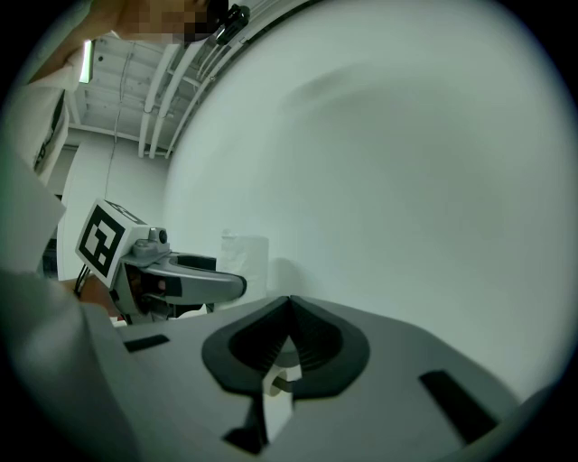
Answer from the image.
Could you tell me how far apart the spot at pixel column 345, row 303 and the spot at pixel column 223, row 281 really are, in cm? Somewhere around 14.6 cm.
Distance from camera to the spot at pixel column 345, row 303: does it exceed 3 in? Yes
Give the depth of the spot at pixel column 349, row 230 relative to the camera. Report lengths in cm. Approximately 15.9 cm.
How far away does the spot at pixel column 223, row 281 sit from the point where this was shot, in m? About 0.113 m from the camera.
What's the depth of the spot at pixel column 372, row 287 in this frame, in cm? Roughly 13.8 cm.
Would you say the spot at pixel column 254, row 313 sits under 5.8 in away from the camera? Yes
